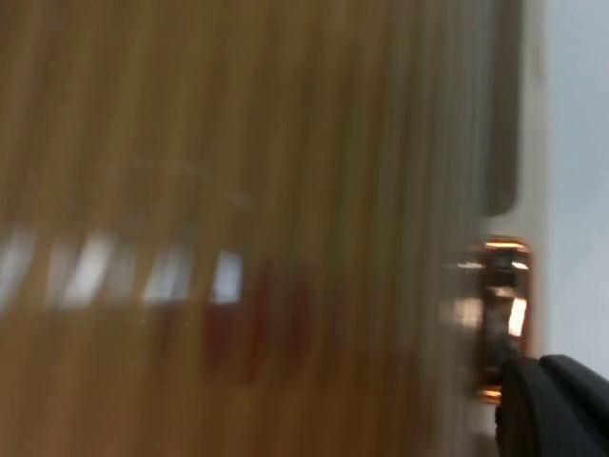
Prompt: From the camera, how far is the spot at (555, 390) in millimetres? Just the number.
Response: 99

Prompt: From the camera, how far is the spot at (590, 395) in millimetres? Just the number.
Response: 97

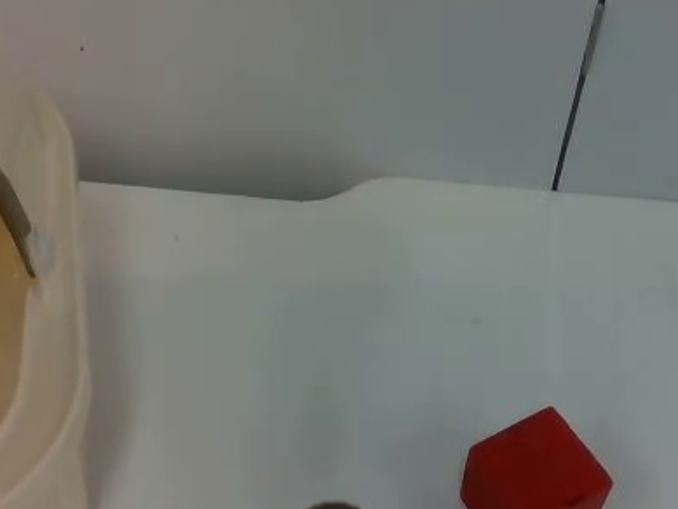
Prompt: From the camera, how far is the spot at (239, 366) in millimetres? Just the number.
Response: 601

Prompt: From the camera, how far is the spot at (128, 407) in millimetres? Just the number.
Response: 581

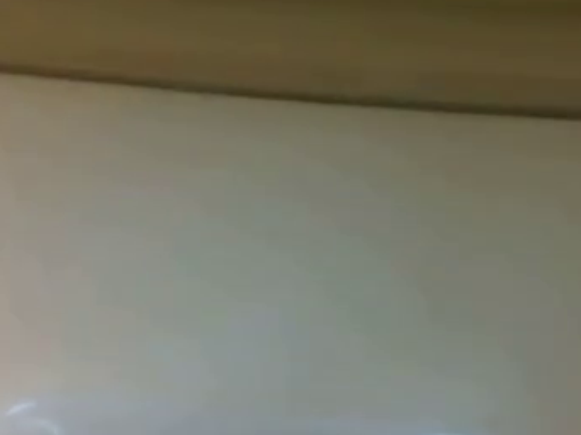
Prompt: From the camera, how far is the spot at (500, 218) in millimetres? Just the number.
Response: 273

Prompt: From the camera, how far is the spot at (62, 371) in millimetres? Just the number.
Response: 380

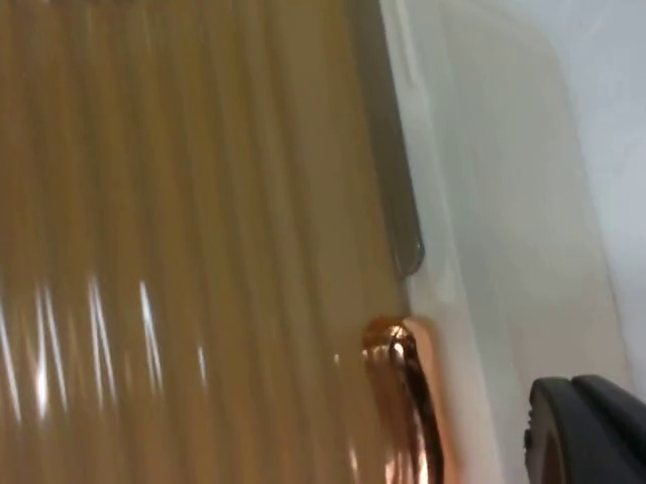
Prompt: From the camera, how far is the spot at (552, 394) in millimetres? Just the number.
Response: 108

Prompt: From the camera, how far is the spot at (578, 146) in millimetres? Just the number.
Response: 241

